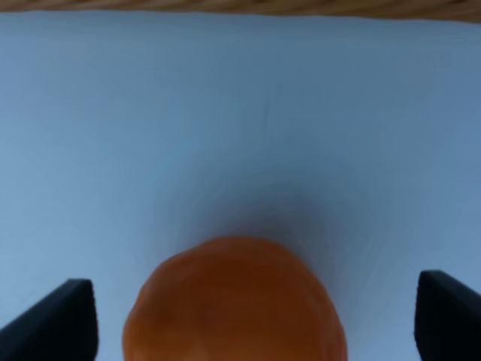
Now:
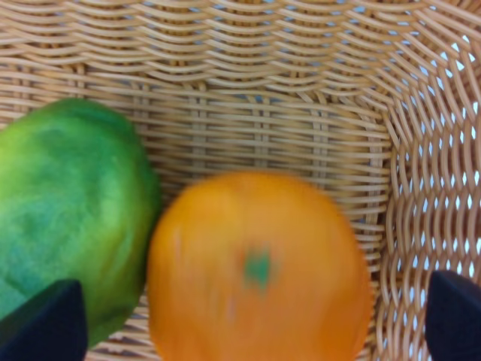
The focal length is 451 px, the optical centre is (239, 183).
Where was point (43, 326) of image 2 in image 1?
on the gripper
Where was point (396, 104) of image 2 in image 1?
out of view
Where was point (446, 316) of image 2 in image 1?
on the gripper
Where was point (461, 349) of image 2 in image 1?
on the gripper
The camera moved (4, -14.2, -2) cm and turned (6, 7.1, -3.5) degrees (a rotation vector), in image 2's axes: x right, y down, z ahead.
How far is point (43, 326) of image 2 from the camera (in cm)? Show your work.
In image 1: it moves with the camera, so can't triangulate
Depth: about 9.8 cm
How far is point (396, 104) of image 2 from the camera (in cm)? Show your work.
In image 1: out of view, so can't triangulate
Depth: about 19.2 cm
